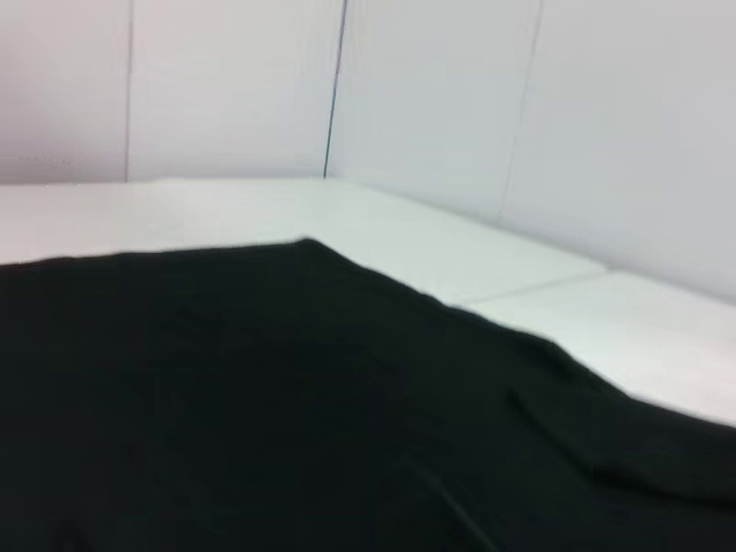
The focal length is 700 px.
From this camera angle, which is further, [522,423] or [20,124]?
[20,124]

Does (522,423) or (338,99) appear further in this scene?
(338,99)

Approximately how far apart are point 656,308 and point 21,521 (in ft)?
2.359

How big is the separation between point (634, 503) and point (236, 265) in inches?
17.83

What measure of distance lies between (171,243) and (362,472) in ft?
1.491

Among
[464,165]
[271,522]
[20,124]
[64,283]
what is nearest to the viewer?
[271,522]

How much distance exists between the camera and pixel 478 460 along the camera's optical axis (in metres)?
0.439

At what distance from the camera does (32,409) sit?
16.57 inches

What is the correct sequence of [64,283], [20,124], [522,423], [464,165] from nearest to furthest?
[522,423], [64,283], [20,124], [464,165]

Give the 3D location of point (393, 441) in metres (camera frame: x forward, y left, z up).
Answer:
(0.447, -0.022, -0.103)

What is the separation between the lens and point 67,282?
616mm

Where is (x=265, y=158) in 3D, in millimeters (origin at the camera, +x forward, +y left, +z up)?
(1231, 167, 214)

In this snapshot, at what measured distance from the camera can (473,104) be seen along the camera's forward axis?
44.44 inches

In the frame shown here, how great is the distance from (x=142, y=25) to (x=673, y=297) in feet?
2.674

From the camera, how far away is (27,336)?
1.667 ft

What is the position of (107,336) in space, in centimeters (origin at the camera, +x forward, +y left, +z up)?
(52.9, 18.9, -4.3)

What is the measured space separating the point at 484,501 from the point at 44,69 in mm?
841

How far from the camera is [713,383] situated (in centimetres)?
63.2

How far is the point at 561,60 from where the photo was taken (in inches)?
39.98

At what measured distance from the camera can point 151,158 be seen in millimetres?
1090

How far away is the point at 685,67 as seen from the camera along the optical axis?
90.2 centimetres

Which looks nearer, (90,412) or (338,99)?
(90,412)

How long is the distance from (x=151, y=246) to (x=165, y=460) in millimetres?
407
